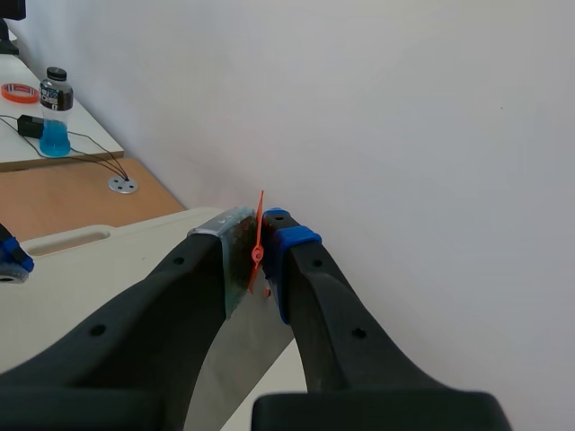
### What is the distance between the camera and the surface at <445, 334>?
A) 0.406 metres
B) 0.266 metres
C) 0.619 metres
C

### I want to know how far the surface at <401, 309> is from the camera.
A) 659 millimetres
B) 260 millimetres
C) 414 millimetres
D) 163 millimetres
A

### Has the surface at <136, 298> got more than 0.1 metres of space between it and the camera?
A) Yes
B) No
B

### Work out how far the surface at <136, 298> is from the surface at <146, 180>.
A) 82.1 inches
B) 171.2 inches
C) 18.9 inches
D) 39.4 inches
D

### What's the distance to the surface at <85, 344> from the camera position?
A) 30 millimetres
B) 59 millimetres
B

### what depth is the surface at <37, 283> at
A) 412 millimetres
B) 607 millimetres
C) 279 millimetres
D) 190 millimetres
A

